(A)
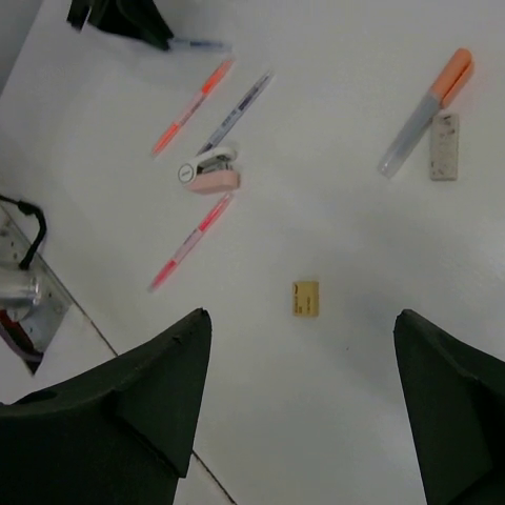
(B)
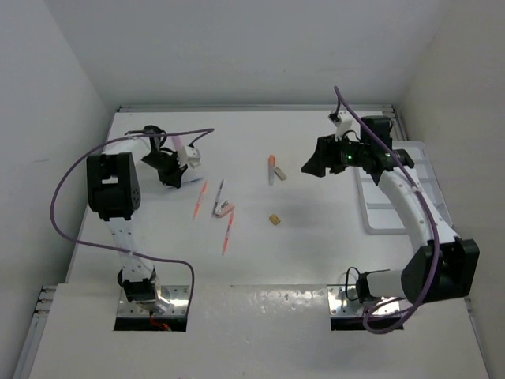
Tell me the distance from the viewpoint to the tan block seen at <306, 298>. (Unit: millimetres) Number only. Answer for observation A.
381

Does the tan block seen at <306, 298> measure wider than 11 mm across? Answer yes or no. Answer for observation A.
yes

